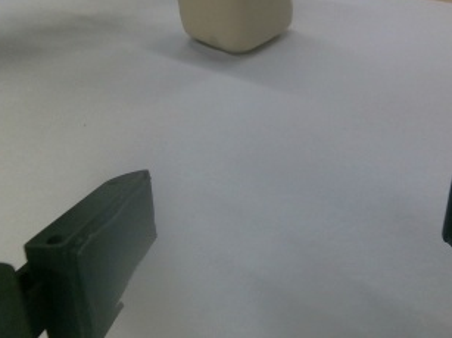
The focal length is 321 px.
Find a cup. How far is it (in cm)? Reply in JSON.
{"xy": [236, 15], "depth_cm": 23.8}
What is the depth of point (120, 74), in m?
0.252
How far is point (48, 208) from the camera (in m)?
0.158
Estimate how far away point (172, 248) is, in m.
0.140
